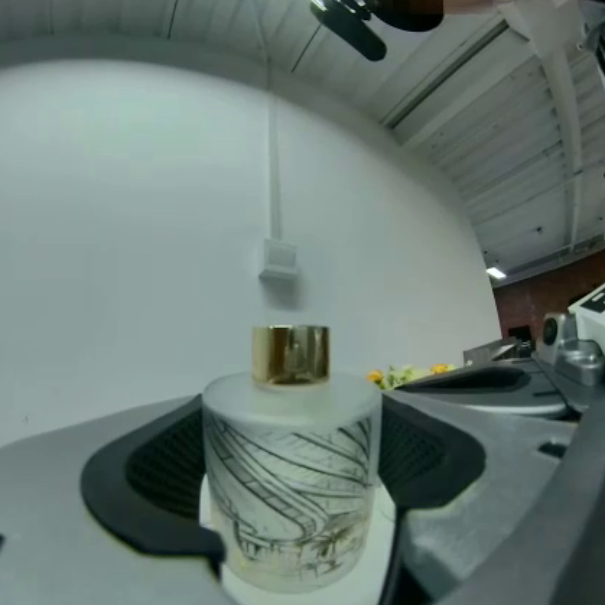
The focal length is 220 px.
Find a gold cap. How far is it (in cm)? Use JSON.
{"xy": [289, 355], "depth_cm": 7.2}
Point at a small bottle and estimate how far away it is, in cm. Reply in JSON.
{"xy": [293, 488], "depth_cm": 5.7}
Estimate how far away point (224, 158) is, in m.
0.538
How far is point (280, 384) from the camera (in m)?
0.071
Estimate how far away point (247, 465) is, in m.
0.060
